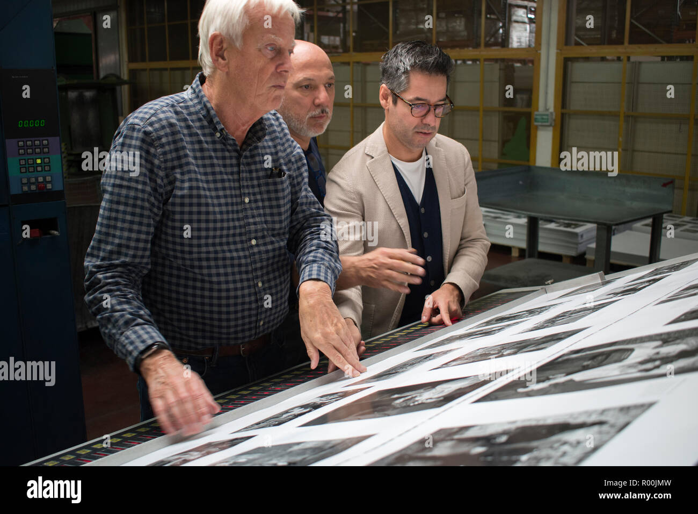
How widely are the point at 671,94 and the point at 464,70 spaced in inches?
95.2

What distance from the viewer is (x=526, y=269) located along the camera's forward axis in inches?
170

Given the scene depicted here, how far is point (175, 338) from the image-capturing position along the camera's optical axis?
1522 millimetres

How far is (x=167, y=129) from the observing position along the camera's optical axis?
138 centimetres

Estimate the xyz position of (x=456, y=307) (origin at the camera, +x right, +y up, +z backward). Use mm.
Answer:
(326, -154, -1861)

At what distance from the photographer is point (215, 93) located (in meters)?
1.47

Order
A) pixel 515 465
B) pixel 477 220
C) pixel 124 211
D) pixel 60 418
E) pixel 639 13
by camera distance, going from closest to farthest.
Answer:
1. pixel 515 465
2. pixel 124 211
3. pixel 477 220
4. pixel 60 418
5. pixel 639 13

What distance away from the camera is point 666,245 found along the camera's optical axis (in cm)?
525

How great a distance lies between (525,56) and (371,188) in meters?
5.55

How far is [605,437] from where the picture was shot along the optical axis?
697mm

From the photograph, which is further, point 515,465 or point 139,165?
point 139,165

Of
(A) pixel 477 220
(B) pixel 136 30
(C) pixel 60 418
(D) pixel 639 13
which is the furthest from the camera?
(B) pixel 136 30

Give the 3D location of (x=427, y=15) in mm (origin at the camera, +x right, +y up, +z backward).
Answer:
(977, 3011, -7691)

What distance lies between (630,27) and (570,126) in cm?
112

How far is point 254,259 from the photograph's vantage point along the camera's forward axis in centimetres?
151

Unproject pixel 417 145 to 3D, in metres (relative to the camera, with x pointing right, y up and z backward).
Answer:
(0.23, 0.37, -2.03)

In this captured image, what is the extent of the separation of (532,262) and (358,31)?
5334 mm

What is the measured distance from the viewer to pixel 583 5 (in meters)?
6.35

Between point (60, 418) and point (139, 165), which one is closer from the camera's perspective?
point (139, 165)

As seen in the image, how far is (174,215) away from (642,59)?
599 cm

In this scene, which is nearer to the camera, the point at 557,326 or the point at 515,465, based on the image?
the point at 515,465

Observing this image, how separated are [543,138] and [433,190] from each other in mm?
5281

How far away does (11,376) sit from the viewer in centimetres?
257
